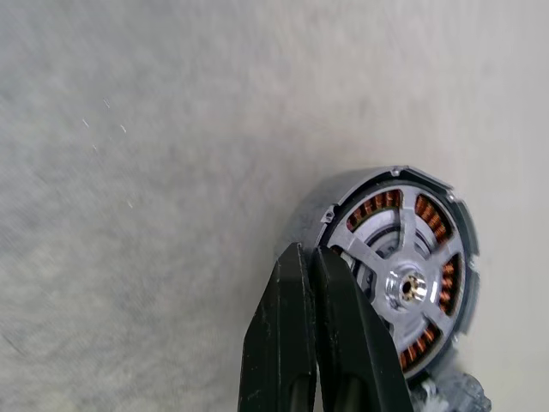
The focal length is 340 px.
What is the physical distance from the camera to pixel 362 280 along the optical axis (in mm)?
105

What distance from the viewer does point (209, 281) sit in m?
0.12

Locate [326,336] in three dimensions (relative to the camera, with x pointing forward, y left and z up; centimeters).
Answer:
(6.9, -1.2, -2.7)

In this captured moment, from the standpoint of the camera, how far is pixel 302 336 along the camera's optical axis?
6.3cm

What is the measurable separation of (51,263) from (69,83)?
0.06m

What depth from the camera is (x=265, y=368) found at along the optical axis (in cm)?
6.0

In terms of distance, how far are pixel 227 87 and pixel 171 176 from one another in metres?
0.04

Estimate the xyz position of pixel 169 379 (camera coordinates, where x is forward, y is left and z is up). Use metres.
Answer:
(0.118, 0.035, -0.062)

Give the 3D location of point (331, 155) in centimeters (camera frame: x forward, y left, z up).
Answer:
(15.1, -2.8, 2.2)

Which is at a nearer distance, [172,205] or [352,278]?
[352,278]

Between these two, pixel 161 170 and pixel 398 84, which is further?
pixel 398 84

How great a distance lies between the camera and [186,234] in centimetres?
12.2

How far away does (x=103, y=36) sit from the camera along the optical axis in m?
0.11

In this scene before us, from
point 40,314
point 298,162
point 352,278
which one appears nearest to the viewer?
point 352,278

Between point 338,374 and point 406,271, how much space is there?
0.06 metres

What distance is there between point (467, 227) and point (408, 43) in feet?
0.36

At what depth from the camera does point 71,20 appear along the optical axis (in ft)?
0.35

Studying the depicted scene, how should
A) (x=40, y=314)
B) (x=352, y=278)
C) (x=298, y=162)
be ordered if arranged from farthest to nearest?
(x=298, y=162), (x=40, y=314), (x=352, y=278)

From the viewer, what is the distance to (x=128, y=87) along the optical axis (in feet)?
0.37

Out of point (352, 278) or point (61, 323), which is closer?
point (352, 278)

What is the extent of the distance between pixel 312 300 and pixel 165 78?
0.295 feet

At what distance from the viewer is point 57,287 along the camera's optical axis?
104mm

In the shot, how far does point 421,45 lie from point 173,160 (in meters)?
0.15
